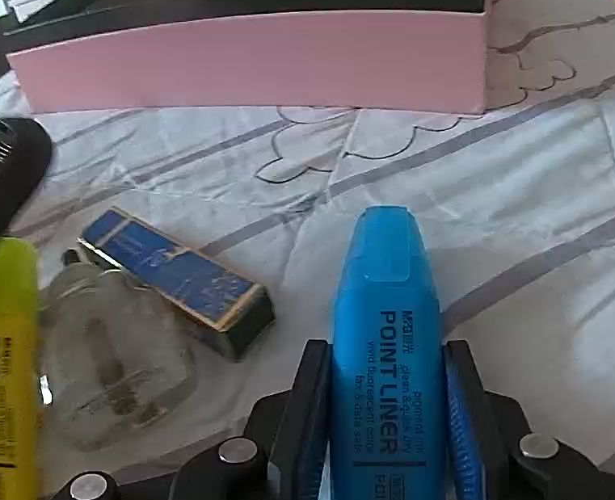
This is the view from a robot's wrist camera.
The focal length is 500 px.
The blue highlighter at (384, 405) sits 97 millimetres from the camera.
The striped bedsheet at (596, 194) sits 144 millimetres from the camera.
The point at (316, 377) sits 98 millimetres from the camera.
